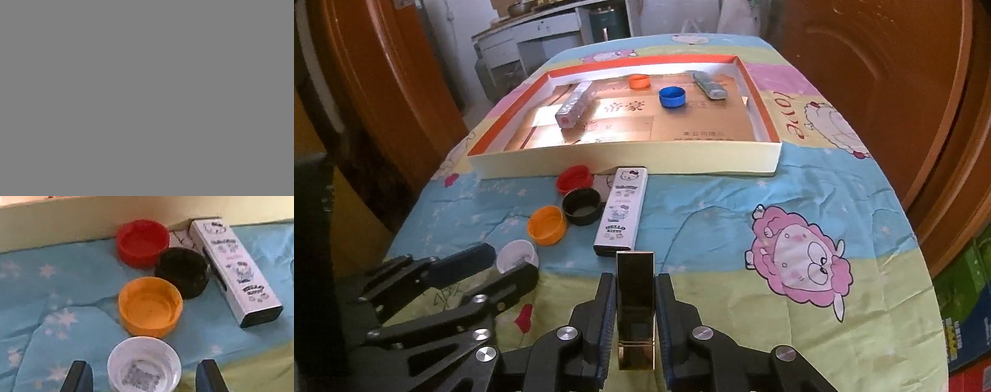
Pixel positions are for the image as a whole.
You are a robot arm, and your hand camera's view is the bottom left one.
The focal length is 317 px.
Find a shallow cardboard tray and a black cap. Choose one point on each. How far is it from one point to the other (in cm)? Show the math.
Shallow cardboard tray: pixel (128, 216), depth ~ 18.4 cm
Black cap: pixel (184, 272), depth ~ 16.6 cm
Offset in the image plane ~ 4.6 cm
Depth offset = 18.4 - 16.6 = 1.8 cm
Straight-line distance = sqrt(offset in the image plane**2 + depth offset**2) = sqrt(4.6**2 + 1.8**2) = 4.9 cm
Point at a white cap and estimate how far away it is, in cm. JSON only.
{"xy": [144, 372], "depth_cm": 13.4}
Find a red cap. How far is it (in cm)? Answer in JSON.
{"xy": [142, 244], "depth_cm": 18.2}
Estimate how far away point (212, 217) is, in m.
0.202
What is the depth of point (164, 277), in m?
0.162
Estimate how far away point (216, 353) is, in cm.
14.5
